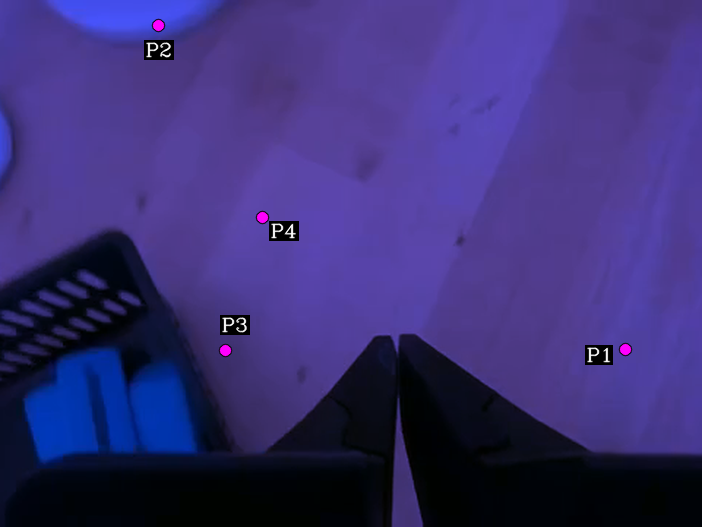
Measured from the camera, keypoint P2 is 20.8cm away.
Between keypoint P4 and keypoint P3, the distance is 5.4cm.
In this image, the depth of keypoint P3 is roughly 18.0cm.
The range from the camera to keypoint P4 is 19.2cm.
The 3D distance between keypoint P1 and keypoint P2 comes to 23.5cm.
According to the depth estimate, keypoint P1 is 17.8cm from the camera.
